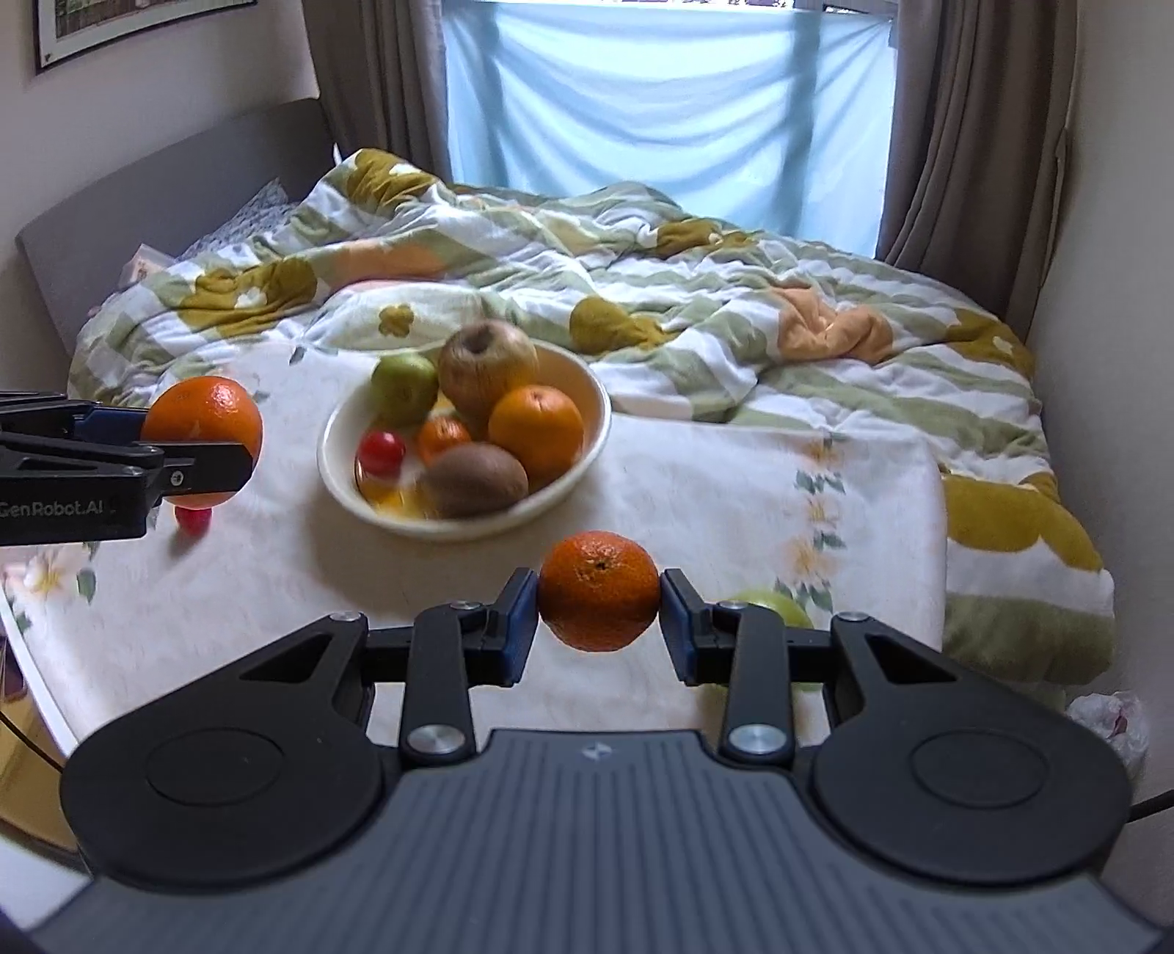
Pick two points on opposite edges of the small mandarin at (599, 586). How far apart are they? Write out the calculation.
Real span ≈ 3.1 cm
Edges: (599, 530), (599, 652)
Apparent span = 652 − 530 = 122 px
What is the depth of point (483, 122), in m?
1.468
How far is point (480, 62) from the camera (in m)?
1.329
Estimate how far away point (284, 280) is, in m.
0.969
